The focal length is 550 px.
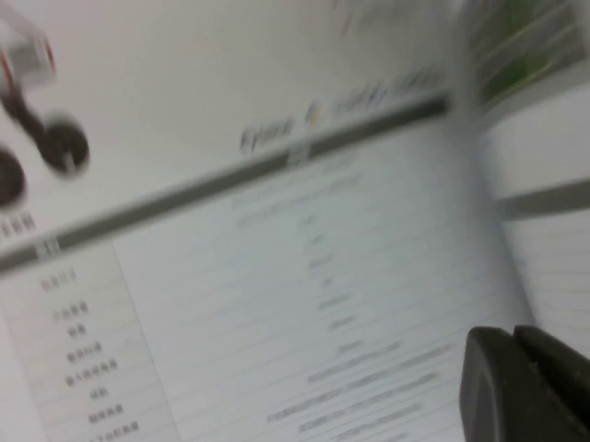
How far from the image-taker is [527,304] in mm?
248

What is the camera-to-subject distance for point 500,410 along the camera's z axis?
0.263 feet

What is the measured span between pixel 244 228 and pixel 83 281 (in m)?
0.067

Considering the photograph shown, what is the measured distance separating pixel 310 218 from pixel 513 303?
9.9cm

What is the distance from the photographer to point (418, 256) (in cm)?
23.1

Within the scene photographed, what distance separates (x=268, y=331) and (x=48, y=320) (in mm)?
87

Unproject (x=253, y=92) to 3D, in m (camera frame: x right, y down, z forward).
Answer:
(-0.016, -0.054, 0.222)

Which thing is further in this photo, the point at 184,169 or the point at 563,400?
the point at 184,169

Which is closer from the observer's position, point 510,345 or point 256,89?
point 510,345

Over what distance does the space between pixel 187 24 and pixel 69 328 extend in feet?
0.423

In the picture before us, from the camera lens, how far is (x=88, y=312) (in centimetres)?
22.1

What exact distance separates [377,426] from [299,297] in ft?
0.194

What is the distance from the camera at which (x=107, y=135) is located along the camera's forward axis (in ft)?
0.724

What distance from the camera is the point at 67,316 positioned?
22.1cm

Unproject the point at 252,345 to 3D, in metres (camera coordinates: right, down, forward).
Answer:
(-0.016, 0.047, 0.219)

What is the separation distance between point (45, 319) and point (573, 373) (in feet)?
0.637

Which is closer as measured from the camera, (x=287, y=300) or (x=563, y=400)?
(x=563, y=400)

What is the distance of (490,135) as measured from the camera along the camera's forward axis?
0.822 ft

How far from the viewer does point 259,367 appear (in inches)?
8.60

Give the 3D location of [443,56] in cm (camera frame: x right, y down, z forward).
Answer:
(6.7, -7.6, 24.8)

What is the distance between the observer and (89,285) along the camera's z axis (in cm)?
22.1
